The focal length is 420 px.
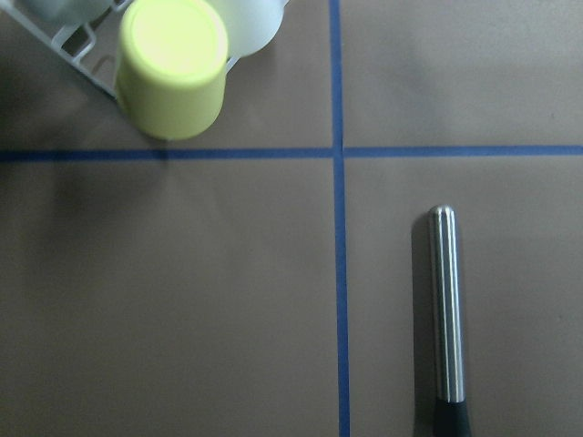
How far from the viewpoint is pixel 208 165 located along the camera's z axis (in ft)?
1.259

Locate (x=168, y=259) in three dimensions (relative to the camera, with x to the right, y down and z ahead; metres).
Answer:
(-0.110, 0.035, 0.380)

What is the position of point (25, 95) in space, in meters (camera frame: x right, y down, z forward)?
(-0.238, -0.113, 0.377)

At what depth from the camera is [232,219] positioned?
0.384 metres

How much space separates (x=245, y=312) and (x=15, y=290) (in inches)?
8.04

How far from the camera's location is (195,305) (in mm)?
381

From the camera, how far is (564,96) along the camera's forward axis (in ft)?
1.310

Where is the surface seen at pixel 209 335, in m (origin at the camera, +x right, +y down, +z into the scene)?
(-0.074, 0.103, 0.381)

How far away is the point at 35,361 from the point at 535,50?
1.767ft

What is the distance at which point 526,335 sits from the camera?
0.395 metres

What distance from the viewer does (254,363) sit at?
0.382 m

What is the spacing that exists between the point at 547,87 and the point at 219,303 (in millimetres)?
366

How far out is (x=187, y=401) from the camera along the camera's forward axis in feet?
1.241

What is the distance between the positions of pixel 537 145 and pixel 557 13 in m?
0.128

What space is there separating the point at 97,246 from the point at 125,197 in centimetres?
5.0

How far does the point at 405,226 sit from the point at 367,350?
0.119 metres

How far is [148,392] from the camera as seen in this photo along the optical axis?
37.7 centimetres

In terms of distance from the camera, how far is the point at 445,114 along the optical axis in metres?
0.394
